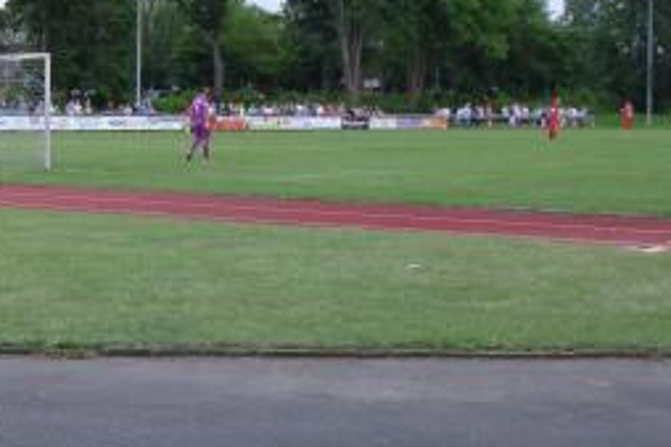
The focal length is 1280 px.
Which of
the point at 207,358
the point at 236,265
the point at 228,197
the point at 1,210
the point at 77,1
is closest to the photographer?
the point at 207,358

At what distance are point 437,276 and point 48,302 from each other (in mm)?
4027

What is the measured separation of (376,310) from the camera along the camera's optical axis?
1077 cm

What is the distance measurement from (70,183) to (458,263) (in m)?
14.4

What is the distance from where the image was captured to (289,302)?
11.1 metres

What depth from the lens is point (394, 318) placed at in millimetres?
10390

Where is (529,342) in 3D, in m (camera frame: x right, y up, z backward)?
(1.40, -0.86, -9.51)

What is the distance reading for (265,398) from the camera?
25.7 ft

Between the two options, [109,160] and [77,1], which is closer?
[109,160]

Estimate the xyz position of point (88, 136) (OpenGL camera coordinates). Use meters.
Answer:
(-10.97, 3.86, -55.91)

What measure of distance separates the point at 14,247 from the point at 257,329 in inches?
235

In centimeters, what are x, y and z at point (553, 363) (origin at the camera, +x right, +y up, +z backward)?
(148, -95, -901)

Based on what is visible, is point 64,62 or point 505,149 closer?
point 505,149

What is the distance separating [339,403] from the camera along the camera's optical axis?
776 centimetres

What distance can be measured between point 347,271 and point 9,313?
402cm

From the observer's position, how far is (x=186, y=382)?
323 inches

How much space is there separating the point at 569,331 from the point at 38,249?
22.9 feet

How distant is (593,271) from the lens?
13494 mm

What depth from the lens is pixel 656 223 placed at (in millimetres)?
19566

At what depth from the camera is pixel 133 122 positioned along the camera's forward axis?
6546 cm

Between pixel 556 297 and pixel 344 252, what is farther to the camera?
pixel 344 252

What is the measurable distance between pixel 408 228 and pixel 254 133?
143ft

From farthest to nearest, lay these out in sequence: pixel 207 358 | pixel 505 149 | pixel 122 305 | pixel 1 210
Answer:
pixel 505 149, pixel 1 210, pixel 122 305, pixel 207 358
